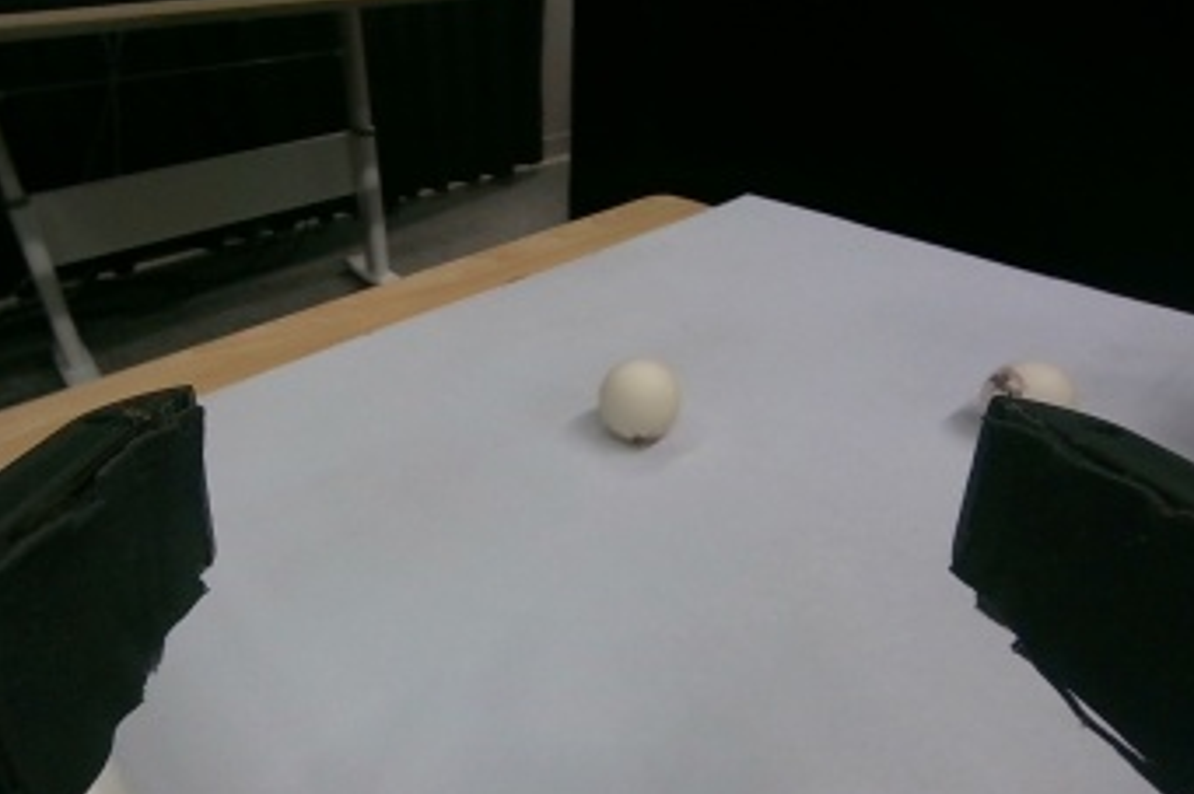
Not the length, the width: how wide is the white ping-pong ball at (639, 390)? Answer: approximately 3.6 centimeters
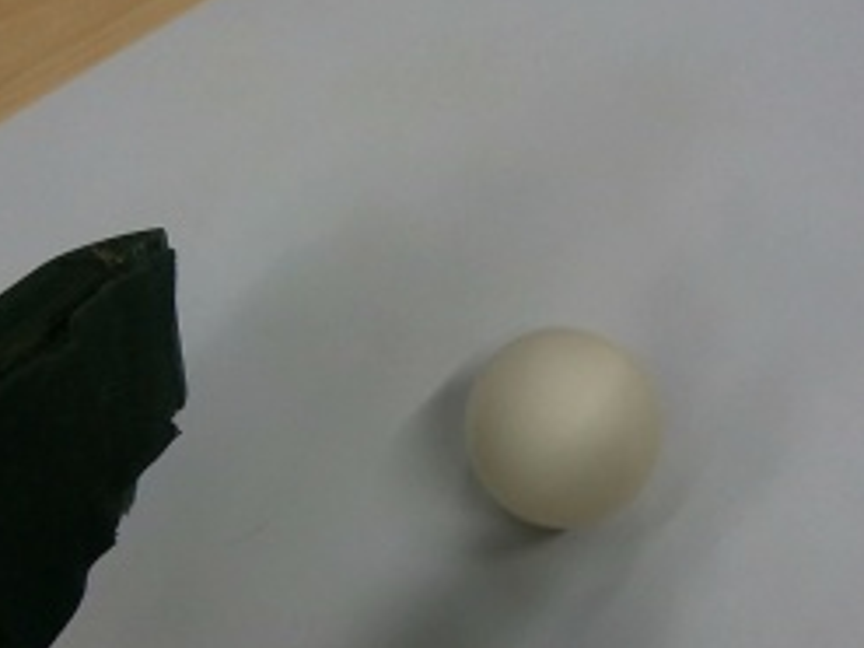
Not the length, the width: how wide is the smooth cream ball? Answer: approximately 3.8 centimeters
